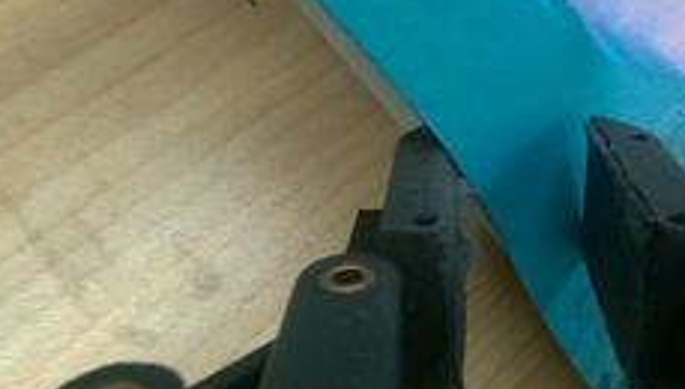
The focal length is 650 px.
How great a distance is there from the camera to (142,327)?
0.146 m

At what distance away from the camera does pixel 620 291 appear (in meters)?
0.082

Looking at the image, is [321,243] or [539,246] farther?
[321,243]

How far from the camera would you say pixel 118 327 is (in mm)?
146

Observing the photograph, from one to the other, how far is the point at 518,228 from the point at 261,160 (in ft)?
0.218

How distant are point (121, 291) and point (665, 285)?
0.113 metres

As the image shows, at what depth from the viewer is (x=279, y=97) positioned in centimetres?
16.1

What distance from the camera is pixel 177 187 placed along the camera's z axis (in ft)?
0.504

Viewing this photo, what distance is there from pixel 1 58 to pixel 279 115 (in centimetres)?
6.2

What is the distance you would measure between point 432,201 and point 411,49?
0.132ft

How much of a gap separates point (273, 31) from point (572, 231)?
3.48 inches

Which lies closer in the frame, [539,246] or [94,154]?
[539,246]

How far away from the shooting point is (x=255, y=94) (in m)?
0.160

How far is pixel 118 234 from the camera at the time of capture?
0.150 m

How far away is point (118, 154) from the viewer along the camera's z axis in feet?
0.506

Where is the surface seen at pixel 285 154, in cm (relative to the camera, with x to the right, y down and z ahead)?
(-1.3, -1.0, 15.7)

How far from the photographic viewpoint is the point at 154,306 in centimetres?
14.7

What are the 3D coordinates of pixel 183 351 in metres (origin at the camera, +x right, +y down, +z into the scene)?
(-0.032, 0.032, 0.146)

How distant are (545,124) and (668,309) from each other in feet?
0.192

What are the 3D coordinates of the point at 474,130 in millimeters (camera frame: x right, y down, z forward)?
(23, -11, 113)

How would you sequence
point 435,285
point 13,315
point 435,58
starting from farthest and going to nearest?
point 13,315, point 435,58, point 435,285

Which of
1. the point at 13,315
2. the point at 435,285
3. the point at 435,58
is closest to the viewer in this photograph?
the point at 435,285
